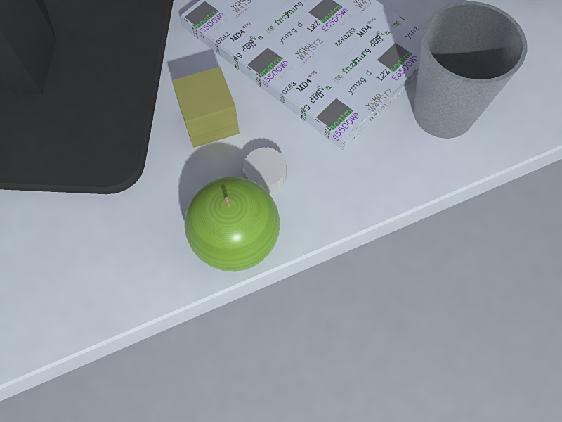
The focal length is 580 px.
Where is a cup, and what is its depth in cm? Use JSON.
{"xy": [467, 54], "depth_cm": 43.8}
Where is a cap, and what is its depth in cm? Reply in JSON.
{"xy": [265, 169], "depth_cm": 43.0}
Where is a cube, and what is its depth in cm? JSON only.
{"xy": [206, 106], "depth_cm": 42.6}
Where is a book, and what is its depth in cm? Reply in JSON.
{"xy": [315, 55], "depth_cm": 47.5}
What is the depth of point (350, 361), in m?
1.038
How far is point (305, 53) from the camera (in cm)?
47.5
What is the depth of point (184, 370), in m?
1.035
